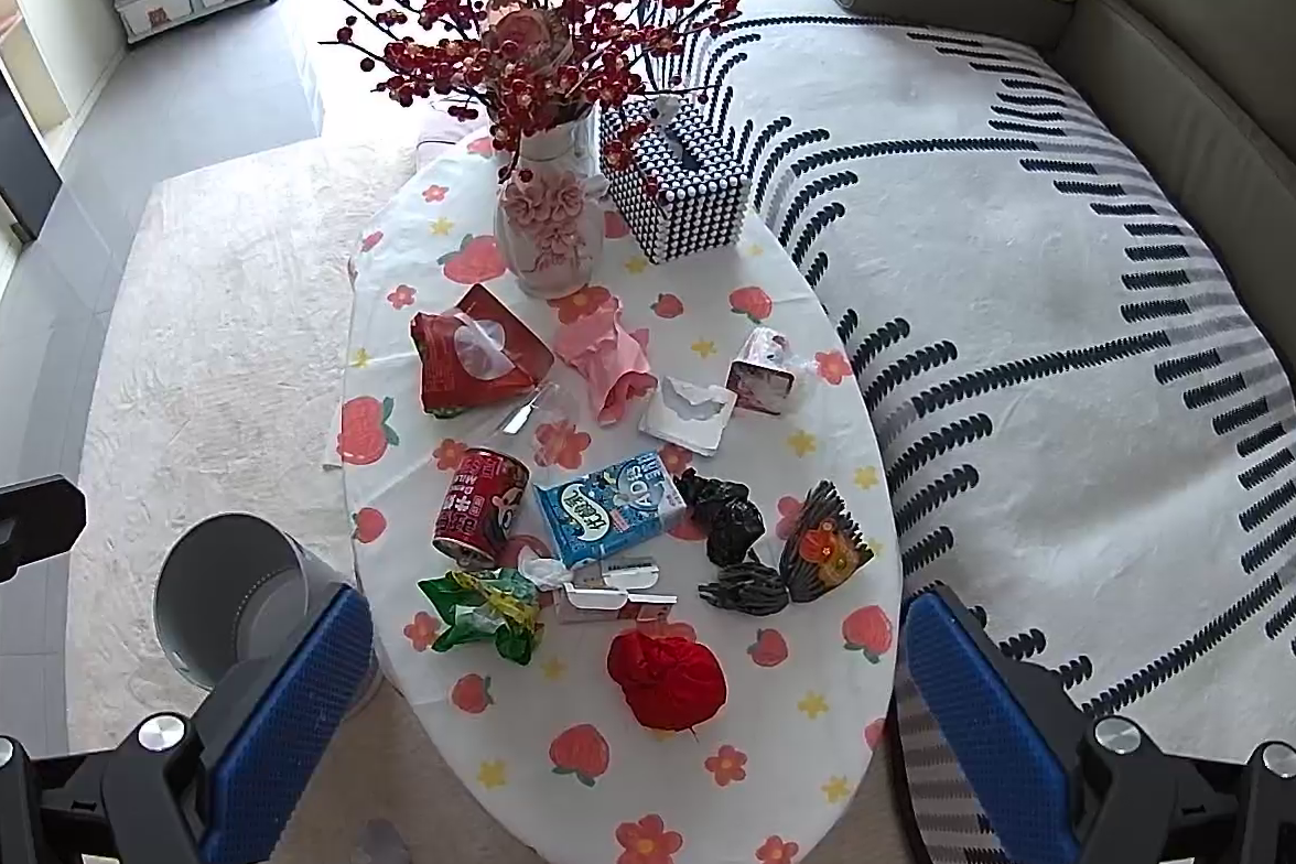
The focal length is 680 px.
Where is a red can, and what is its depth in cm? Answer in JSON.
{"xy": [481, 506], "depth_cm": 55.2}
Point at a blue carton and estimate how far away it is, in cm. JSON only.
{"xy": [609, 506], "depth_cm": 58.2}
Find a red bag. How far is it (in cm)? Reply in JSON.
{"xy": [472, 359], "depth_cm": 63.7}
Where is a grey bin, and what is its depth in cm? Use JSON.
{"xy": [244, 597], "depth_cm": 87.4}
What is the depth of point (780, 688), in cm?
54.5
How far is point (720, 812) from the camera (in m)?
0.489
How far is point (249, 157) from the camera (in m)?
1.461
